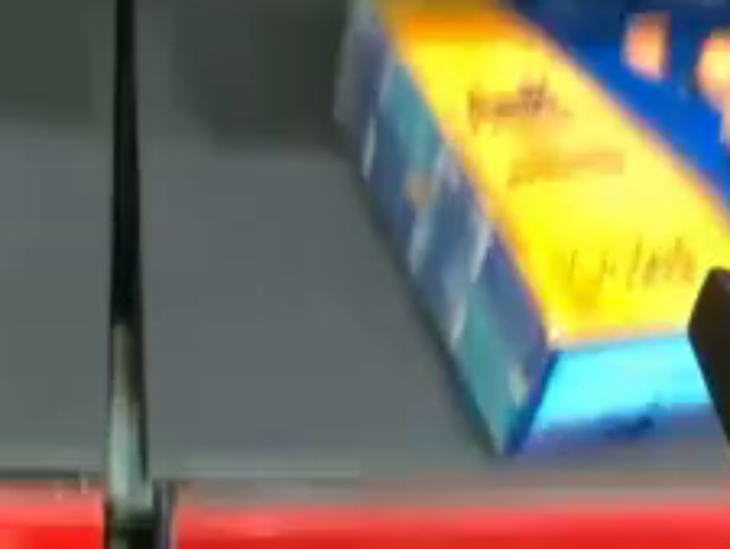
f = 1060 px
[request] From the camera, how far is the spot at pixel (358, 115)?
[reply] Roughly 32.3cm from the viewpoint.
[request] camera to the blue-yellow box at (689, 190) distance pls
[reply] It's about 26.8cm away.
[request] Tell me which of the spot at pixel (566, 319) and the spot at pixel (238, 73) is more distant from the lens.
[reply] That's the spot at pixel (238, 73).
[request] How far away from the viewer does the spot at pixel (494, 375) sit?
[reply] I'd say 26.2cm.
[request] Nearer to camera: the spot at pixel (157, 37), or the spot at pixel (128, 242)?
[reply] The spot at pixel (128, 242) is nearer.
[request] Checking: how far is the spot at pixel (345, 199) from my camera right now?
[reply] About 32.5cm.
